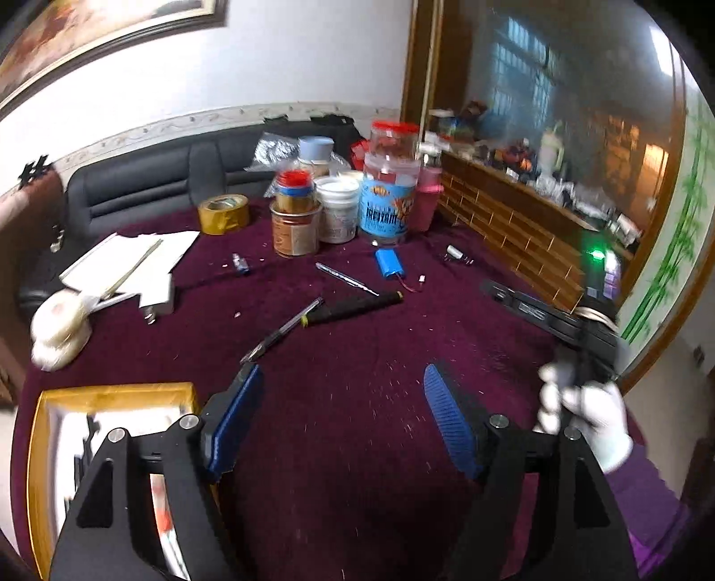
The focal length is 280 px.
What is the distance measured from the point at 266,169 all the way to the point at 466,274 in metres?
1.113

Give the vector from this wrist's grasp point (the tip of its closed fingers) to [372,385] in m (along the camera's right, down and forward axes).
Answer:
(0.030, 0.063, 0.151)

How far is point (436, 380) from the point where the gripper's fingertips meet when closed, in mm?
46

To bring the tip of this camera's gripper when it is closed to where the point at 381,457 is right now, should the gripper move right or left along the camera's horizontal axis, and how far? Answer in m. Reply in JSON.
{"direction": "right", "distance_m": 0.035}

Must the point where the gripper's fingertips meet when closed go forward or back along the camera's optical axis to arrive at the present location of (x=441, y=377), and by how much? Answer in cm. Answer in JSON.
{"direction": "back", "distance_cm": 3.1}

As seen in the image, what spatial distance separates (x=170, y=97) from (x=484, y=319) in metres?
1.746

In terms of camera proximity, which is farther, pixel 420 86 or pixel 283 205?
pixel 420 86

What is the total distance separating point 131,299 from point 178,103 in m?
1.413

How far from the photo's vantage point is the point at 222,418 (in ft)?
0.249

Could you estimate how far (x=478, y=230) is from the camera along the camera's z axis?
108.2 centimetres

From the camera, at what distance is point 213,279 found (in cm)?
39.2

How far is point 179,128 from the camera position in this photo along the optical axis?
114.6 cm

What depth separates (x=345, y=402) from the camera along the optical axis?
0.264 metres

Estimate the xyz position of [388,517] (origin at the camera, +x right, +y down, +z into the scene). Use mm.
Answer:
(37, 188, 174)

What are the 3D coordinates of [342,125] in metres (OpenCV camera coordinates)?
(-0.009, -0.990, 1.402)

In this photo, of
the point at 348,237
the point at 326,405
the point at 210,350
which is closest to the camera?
the point at 326,405

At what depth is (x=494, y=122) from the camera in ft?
3.369

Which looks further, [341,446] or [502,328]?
[502,328]

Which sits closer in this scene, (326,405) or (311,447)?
(311,447)

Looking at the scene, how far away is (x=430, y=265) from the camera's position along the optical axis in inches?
18.50

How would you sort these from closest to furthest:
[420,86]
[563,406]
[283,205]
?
[563,406]
[283,205]
[420,86]

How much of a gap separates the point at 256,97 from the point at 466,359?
1650 millimetres

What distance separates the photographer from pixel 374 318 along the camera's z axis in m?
0.361

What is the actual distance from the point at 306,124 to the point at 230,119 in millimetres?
446

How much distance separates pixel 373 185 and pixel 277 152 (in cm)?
100.1

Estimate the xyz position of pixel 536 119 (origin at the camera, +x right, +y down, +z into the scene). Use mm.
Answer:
(853, -772, 807)

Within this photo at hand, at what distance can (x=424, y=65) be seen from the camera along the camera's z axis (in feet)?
3.743
